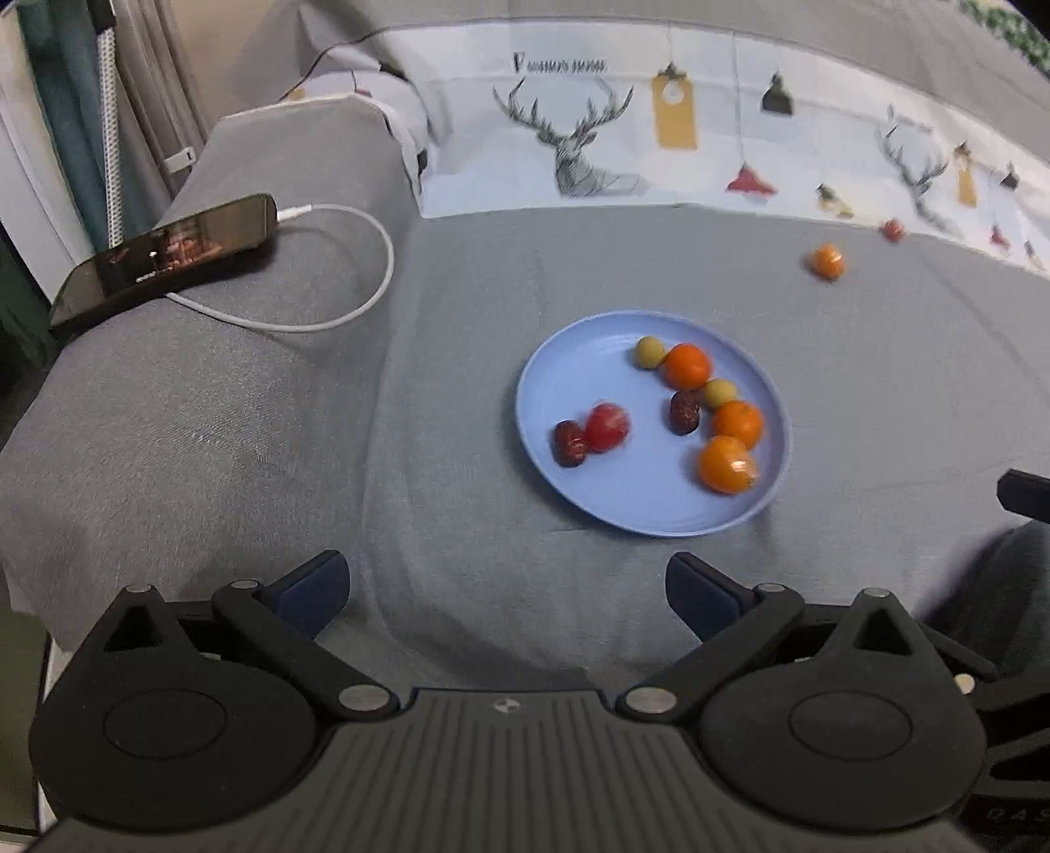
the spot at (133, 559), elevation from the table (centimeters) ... 14.7
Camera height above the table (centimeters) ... 28.9
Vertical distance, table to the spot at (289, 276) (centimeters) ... 14.2
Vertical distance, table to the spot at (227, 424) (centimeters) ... 13.5
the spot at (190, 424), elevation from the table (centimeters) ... 14.5
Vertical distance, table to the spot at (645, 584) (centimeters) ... 0.0
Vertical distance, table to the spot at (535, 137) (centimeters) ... 5.2
